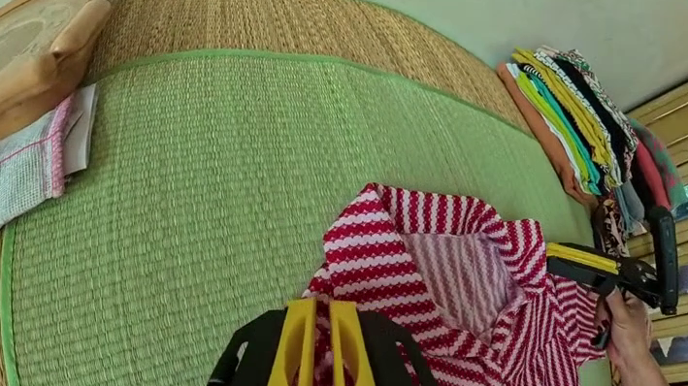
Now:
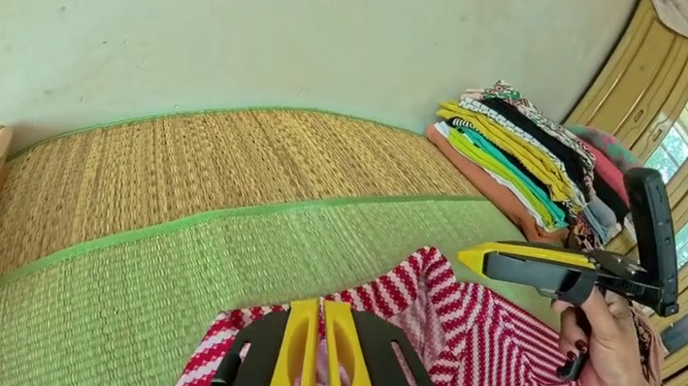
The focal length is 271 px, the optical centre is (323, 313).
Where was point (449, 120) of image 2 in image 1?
[521, 65]
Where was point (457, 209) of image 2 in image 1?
[514, 138]
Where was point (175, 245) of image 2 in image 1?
[306, 71]
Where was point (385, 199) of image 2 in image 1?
[460, 101]
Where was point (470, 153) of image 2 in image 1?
[532, 98]
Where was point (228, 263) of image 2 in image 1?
[349, 95]
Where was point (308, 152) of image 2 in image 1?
[402, 44]
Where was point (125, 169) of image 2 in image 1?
[250, 11]
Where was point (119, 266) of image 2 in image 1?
[258, 71]
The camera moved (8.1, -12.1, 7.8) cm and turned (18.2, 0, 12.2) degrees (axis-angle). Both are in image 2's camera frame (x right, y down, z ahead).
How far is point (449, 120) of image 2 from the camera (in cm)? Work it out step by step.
In image 1: (521, 65)
Lens distortion: too large to triangulate
Depth ≈ 61.3 cm
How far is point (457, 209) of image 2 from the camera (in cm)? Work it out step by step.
In image 1: (514, 138)
Lens distortion: too large to triangulate
Depth ≈ 50.0 cm
